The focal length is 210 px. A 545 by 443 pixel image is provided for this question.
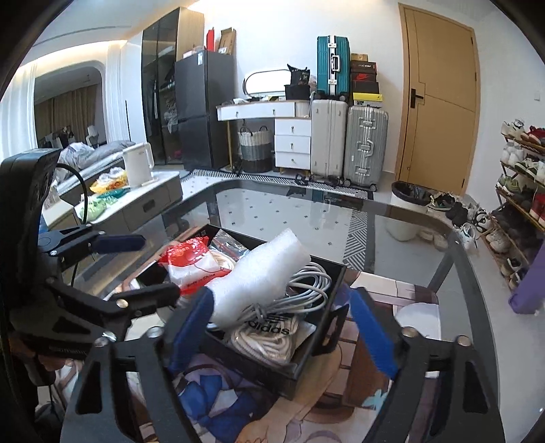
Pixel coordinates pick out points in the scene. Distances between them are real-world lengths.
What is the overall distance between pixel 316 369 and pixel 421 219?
1.495 ft

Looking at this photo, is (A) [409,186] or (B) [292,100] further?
(B) [292,100]

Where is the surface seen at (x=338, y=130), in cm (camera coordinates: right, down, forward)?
(46.2, -88.5, 155.0)

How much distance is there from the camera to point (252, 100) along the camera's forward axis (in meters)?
1.72

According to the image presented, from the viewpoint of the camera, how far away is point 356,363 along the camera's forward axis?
175mm

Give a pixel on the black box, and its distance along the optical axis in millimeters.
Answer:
(288, 383), 113 millimeters

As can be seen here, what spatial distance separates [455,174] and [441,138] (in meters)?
0.43

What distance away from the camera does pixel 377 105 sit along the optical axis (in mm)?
1384

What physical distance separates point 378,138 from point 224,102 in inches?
66.22

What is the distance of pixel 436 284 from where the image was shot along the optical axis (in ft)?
0.90

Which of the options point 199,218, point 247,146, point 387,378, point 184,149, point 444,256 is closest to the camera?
point 387,378

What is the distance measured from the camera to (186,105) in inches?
72.57

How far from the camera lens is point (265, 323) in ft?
0.56

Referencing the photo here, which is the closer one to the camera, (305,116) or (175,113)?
(305,116)

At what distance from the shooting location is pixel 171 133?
2211 millimetres

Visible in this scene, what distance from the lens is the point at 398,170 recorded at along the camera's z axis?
6.358 ft

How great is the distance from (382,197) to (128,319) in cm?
183.4

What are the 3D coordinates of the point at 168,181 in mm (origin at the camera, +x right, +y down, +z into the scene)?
(-609, -293, 970)
